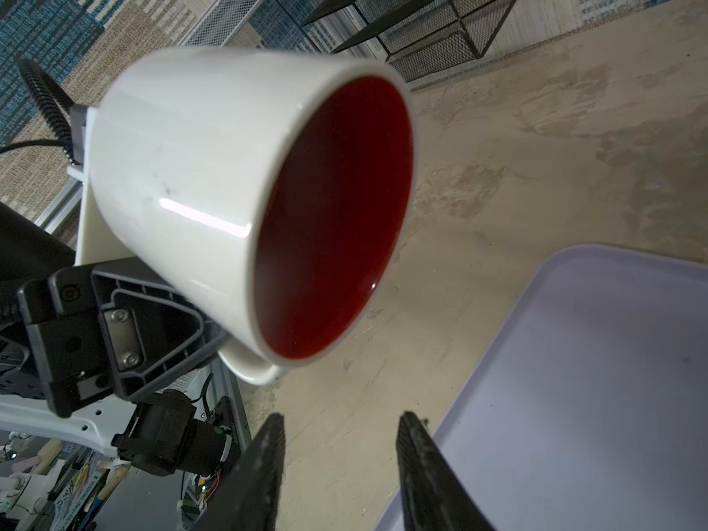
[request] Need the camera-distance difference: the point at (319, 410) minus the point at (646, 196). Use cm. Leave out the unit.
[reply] 12
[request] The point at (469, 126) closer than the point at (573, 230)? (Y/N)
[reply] N
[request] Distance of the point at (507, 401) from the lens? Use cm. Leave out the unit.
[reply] 25
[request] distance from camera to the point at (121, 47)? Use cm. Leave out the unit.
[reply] 53
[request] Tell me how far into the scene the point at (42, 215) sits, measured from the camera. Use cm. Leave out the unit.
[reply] 52
